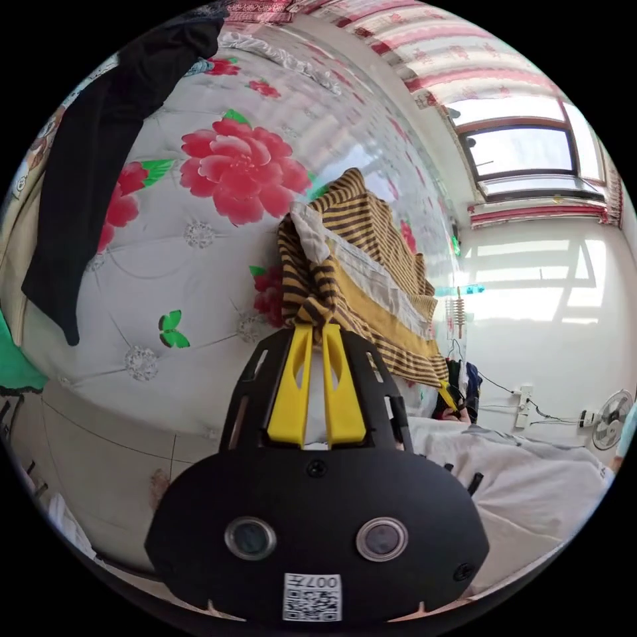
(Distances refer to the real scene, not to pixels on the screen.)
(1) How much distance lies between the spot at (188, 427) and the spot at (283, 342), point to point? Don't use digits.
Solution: Sixteen centimetres
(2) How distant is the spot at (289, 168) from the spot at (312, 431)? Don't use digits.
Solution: Forty centimetres
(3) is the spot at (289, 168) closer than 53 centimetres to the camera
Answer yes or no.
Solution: Yes
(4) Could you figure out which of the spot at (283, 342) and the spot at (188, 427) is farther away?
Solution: The spot at (188, 427)
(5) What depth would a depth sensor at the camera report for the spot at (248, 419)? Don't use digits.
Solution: Six centimetres
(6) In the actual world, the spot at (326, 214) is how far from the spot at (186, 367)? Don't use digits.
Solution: Twenty-eight centimetres
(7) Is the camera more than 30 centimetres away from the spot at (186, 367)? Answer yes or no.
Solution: No
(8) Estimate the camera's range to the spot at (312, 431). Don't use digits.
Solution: Twenty-four centimetres
